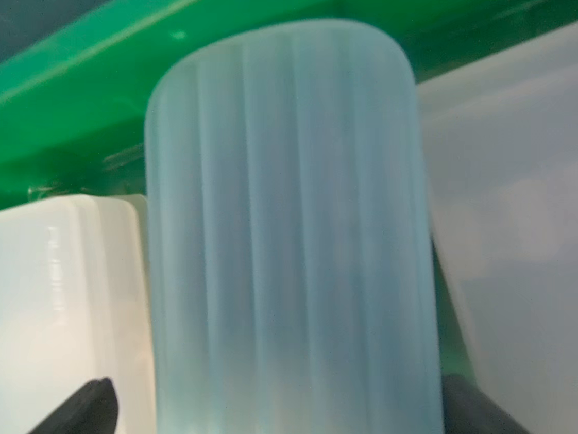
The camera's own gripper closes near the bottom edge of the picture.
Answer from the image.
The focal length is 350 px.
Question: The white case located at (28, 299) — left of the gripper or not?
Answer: yes

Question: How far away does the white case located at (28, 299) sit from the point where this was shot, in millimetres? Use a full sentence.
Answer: In camera coordinates, the white case located at (28, 299) has a depth of 108 mm.

